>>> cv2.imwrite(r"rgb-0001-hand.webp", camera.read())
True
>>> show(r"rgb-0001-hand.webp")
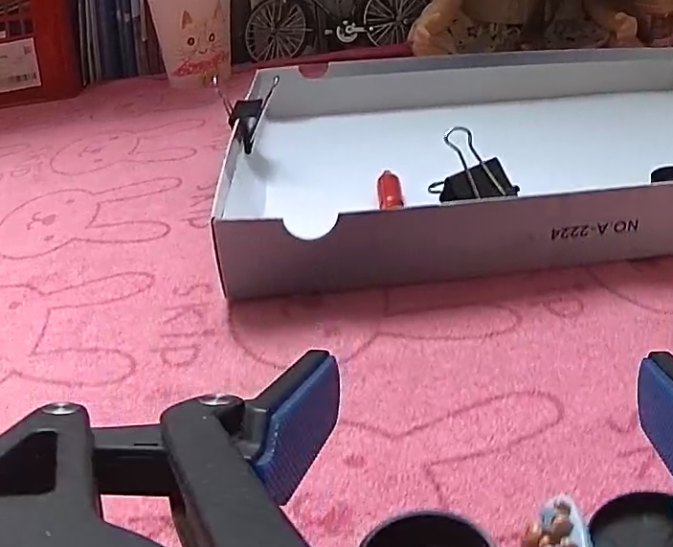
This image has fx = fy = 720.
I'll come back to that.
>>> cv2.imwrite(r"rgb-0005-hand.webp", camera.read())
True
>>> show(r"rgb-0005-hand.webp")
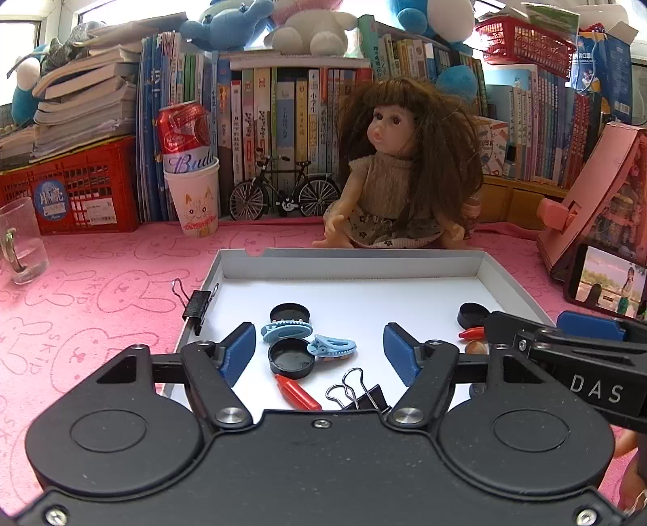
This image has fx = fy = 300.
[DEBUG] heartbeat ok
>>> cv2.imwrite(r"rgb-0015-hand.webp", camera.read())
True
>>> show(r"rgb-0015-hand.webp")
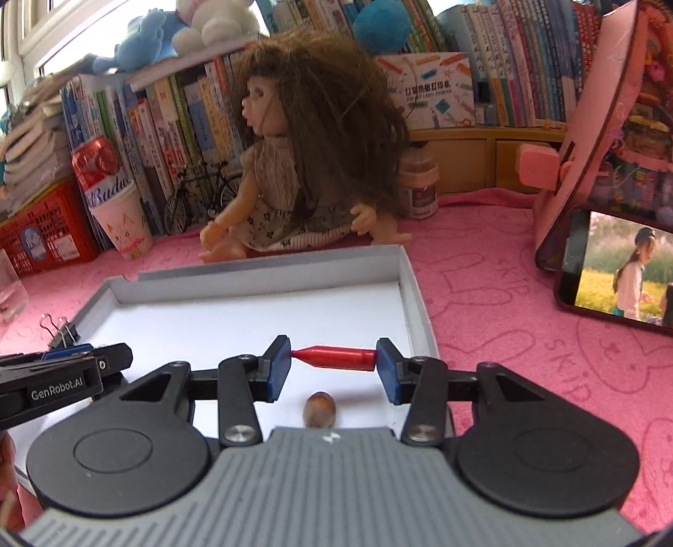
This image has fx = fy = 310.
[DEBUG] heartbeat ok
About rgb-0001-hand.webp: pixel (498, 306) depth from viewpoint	10.4 in.
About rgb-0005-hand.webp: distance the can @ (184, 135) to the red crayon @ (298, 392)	12.4 in.
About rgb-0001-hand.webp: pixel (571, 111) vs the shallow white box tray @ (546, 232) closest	The shallow white box tray @ (546, 232).
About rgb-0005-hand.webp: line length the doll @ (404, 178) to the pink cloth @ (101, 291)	15.2 in.
